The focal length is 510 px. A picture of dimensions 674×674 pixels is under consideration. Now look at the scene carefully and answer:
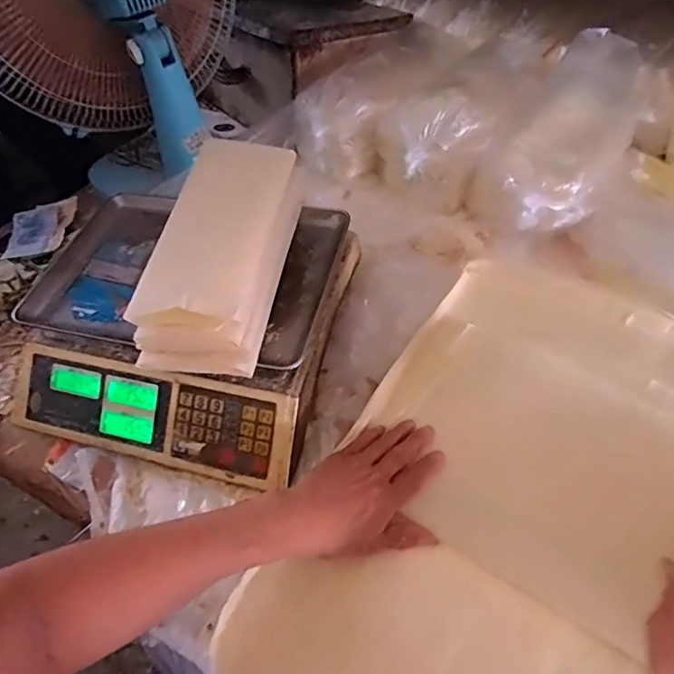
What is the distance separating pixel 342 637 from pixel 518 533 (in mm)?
175

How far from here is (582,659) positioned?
392mm

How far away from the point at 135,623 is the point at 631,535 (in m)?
0.39

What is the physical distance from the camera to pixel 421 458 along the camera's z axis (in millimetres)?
489

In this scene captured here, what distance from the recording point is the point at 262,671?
40.5 cm

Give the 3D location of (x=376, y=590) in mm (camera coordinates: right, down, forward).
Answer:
(31, 207, 435)

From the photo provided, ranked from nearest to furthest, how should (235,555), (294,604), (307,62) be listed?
1. (235,555)
2. (294,604)
3. (307,62)

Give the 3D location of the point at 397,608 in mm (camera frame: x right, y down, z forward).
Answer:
(48, 218, 428)

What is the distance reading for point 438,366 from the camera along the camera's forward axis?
535mm

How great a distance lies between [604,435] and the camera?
0.47 meters

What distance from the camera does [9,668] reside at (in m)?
0.32

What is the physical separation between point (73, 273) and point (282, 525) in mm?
401

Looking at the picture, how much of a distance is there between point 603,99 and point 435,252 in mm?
337

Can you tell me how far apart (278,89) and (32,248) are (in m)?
0.48

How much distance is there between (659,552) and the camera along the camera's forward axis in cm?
42.4

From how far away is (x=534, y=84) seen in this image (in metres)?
0.79

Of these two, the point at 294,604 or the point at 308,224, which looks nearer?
the point at 294,604

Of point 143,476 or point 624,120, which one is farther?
point 624,120

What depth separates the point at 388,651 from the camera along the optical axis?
41.4 centimetres

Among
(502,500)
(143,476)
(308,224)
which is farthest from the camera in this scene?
(308,224)

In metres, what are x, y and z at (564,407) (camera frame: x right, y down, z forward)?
(0.204, 0.062, 0.479)

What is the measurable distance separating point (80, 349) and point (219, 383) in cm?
17.2

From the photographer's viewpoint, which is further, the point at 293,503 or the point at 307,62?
the point at 307,62
